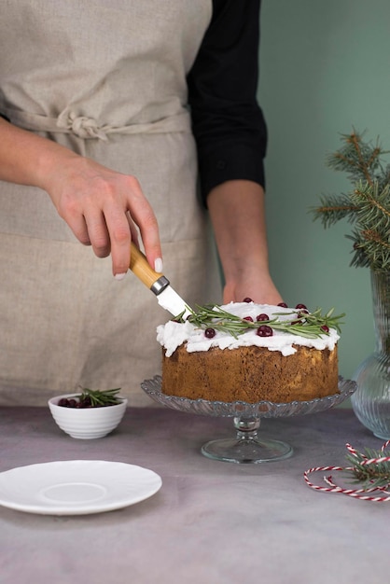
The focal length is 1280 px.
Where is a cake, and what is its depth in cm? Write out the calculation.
Location: (250, 354)
Edge pixels: (162, 355), (336, 352)
Span in pixels = sqrt((336 - 162)^2 + (355 - 352)^2) = 174 px
Physical span ≈ 19.3 cm
Distance from the camera = focal length * physical span / span in pixels = 1280 * 19.3 / 174 = 142.0 cm
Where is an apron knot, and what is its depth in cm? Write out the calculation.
Location: (82, 126)
Edge pixels: (58, 118), (105, 133)
Span in pixels = sqrt((105 - 58)^2 + (133 - 118)^2) = 49 px
Physical span ≈ 6.8 cm
Distance from the camera = focal length * physical span / span in pixels = 1280 * 6.8 / 49 = 177.6 cm
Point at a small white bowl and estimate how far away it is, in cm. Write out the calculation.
Location: (87, 418)
Edge pixels: (51, 414), (120, 420)
Span in pixels = sqrt((120 - 51)^2 + (420 - 414)^2) = 69 px
Physical span ≈ 8.1 cm
Distance from the camera = focal length * physical span / span in pixels = 1280 * 8.1 / 69 = 150.3 cm
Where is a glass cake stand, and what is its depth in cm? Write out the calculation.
Location: (247, 422)
Edge pixels: (141, 386), (346, 397)
Span in pixels = sqrt((346 - 141)^2 + (397 - 386)^2) = 205 px
Physical span ≈ 23.0 cm
Distance from the camera = focal length * physical span / span in pixels = 1280 * 23.0 / 205 = 143.6 cm
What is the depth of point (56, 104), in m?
1.733
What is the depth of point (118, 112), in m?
1.751
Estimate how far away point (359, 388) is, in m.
1.532
